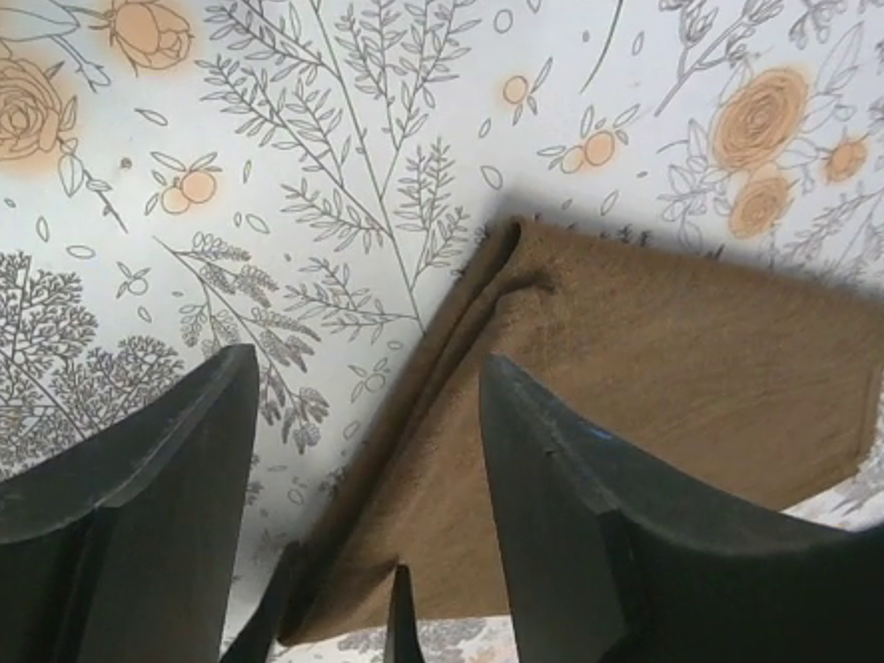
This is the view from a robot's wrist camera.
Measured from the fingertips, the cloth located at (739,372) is 25.3 cm away.
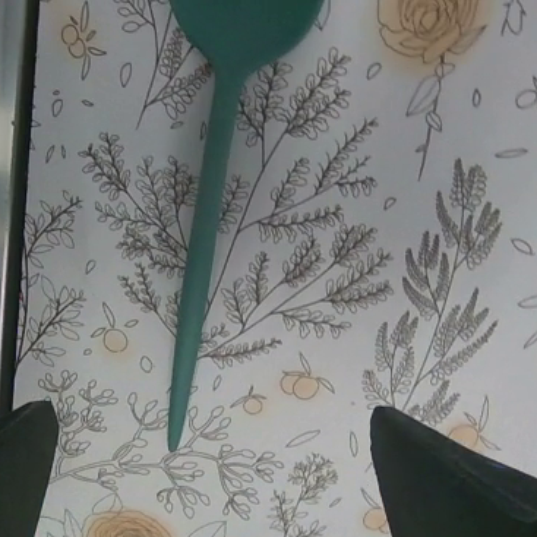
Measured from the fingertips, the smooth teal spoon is 10.4 cm away.
